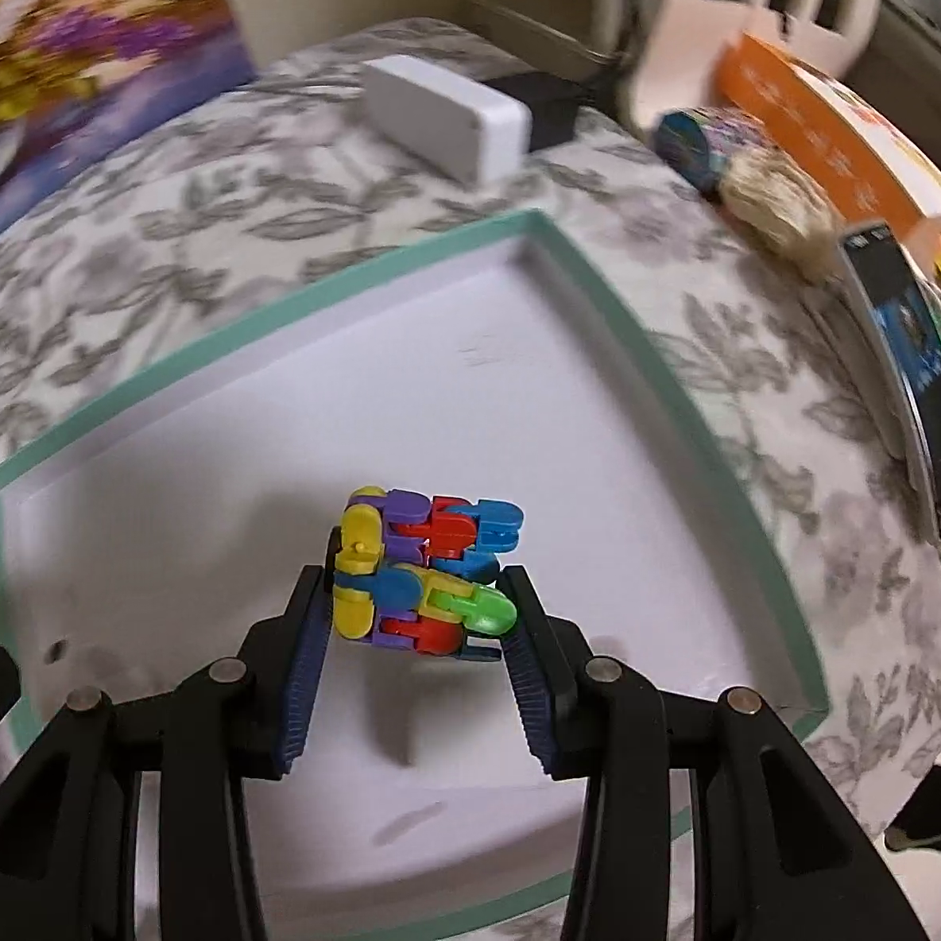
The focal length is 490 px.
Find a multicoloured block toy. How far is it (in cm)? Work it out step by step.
Pixel: (417, 566)
Endpoints: (418, 652), (436, 497)
Apparent size = √((436 - 418)² + (652 - 497)²) = 156 px
Actual size ≈ 3.5 cm
Depth = focal length × actual size / apparent size = 490 × 3.5 / 156 = 11.0 cm
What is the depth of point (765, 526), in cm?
13.0
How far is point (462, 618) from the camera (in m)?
0.10
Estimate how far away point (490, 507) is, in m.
0.11
